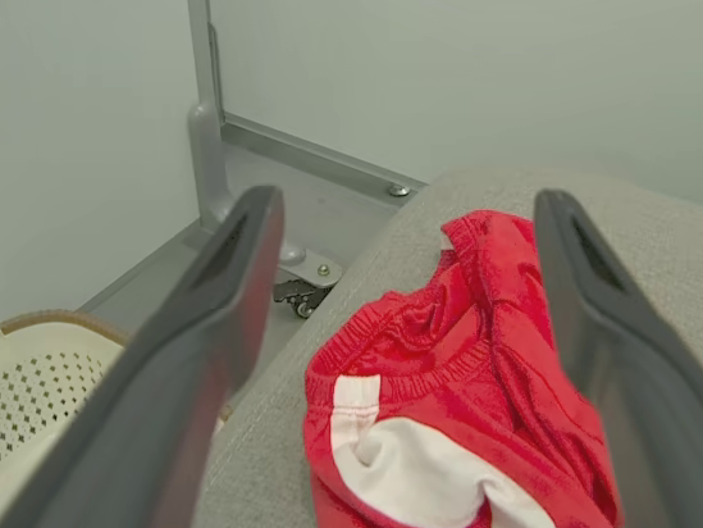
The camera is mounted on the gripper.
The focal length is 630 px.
The distance from the camera to the spot at <670, 488> is six centimetres.
The distance from the camera to the spot at <5, 353> is sixty-two centimetres.
The depth of the spot at <345, 482> is twenty-seven centimetres.
